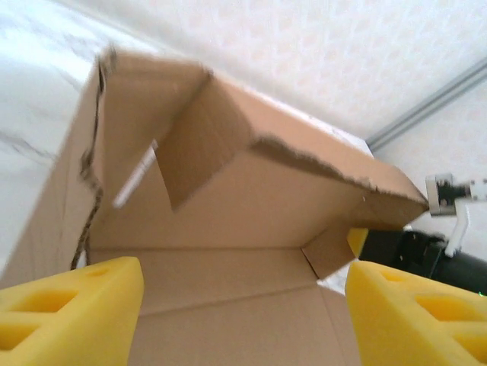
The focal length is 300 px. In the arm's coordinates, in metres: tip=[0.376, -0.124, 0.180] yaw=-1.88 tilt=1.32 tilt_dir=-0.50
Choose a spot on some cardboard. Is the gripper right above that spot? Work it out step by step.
Cardboard: at (233, 223)
Where the gripper would land: (95, 358)
Offset right in the picture ~ 0.066 m
Offset up in the picture ~ 0.106 m
Picture right, in the arm's axes = (cos(yaw), sin(yaw)) = (cos(-1.88), sin(-1.88)) = (-0.304, -0.953)
Picture up, in the arm's axes = (-sin(yaw), cos(yaw)) = (0.953, -0.304)
Move = offset right * picture right + offset up * picture up = 0.066 * (-0.304, -0.953) + 0.106 * (0.953, -0.304) = (0.081, -0.095) m
Target = tip + move = (0.376, -0.124) + (0.081, -0.095) = (0.457, -0.219) m
Distance to move = sqrt(0.081**2 + (-0.095)**2) = 0.125 m
Lined up (within 0.02 m)? 0.125 >= 0.02, so no
